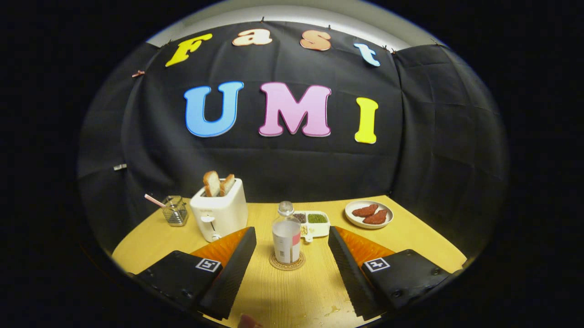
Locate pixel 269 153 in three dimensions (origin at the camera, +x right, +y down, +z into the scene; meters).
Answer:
(-0.116, -0.086, 0.652)

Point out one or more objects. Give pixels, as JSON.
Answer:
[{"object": "table", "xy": [292, 291]}]

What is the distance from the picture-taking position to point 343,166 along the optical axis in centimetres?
75.4

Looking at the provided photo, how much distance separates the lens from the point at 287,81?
1.926 feet

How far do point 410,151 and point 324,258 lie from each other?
975 millimetres

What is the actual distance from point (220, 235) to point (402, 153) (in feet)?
3.759

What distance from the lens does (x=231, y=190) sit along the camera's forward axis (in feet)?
1.218

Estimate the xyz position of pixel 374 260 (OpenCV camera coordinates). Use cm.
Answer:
(4.8, 6.4, 6.5)

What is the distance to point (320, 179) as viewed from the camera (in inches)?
28.96

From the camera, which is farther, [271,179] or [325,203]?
[271,179]

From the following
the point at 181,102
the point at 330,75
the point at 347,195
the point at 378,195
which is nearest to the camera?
the point at 181,102

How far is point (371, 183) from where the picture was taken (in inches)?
33.47

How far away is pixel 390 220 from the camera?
0.417 metres

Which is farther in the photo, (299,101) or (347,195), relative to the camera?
(347,195)

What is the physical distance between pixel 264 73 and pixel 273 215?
717mm

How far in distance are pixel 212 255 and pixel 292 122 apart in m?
0.645

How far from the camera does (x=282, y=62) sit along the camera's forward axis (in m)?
0.553

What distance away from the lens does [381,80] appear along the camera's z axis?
27.63 inches
